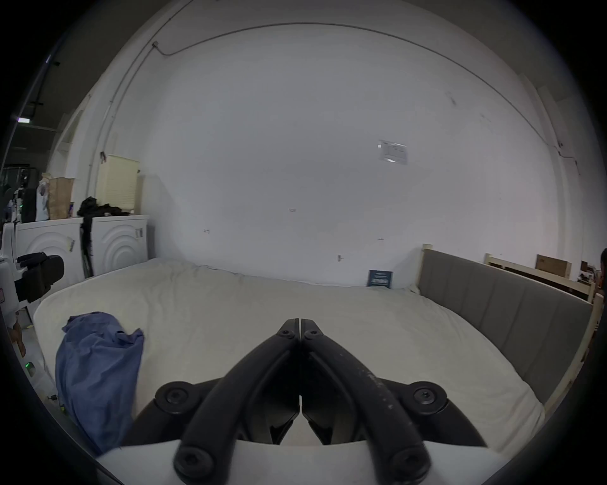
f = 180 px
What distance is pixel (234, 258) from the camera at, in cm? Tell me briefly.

The estimated depth of pixel (234, 258) from the camera is 123.9 centimeters.

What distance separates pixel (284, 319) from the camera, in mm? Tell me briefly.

The camera sees pixel (284, 319) at a depth of 664 millimeters.

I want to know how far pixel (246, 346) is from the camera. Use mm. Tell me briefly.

The depth of pixel (246, 346) is 474 millimeters.

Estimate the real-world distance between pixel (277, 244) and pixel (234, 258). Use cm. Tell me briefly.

The estimated distance from pixel (234, 258) to pixel (277, 244) is 33.9 centimeters.

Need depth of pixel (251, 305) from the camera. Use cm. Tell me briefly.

The z-distance from the camera to pixel (251, 305) is 74.1 centimeters.

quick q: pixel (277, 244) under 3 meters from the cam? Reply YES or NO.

YES

